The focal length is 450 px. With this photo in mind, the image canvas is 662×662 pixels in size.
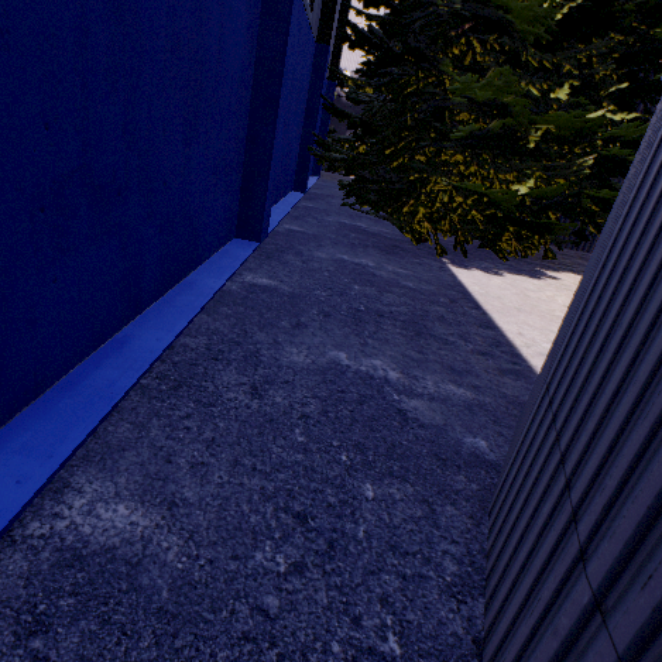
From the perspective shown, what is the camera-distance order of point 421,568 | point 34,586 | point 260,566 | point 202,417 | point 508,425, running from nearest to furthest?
1. point 34,586
2. point 260,566
3. point 421,568
4. point 202,417
5. point 508,425

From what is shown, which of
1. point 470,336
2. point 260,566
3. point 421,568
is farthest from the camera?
point 470,336

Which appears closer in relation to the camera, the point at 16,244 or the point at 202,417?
the point at 16,244

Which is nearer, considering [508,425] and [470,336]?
[508,425]

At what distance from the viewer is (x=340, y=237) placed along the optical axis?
36.1 feet

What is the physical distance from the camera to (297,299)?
6.20 metres

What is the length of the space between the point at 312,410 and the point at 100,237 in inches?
87.0

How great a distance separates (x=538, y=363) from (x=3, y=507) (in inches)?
219

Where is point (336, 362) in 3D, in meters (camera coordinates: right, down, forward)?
(0.04, 0.33, 4.66)

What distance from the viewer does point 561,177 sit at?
10992 millimetres

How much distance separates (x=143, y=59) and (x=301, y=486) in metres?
3.61

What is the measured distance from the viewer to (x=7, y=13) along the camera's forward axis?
7.12 feet

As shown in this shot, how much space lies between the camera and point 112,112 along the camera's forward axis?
10.9 feet

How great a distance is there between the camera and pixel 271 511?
2623mm

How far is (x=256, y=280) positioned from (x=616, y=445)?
5635 mm

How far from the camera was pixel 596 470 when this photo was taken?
1.61 m

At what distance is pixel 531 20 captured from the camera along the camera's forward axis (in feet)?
28.7

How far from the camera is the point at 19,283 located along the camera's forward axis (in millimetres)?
2605

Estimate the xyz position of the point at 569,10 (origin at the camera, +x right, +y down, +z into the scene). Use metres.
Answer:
(4.81, -6.53, 9.85)

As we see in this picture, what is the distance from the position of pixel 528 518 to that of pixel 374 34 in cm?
1004

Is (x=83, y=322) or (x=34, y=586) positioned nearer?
(x=34, y=586)

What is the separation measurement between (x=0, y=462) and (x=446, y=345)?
4717 mm

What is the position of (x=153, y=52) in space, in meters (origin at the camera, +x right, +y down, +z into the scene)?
(-1.55, -2.39, 3.83)
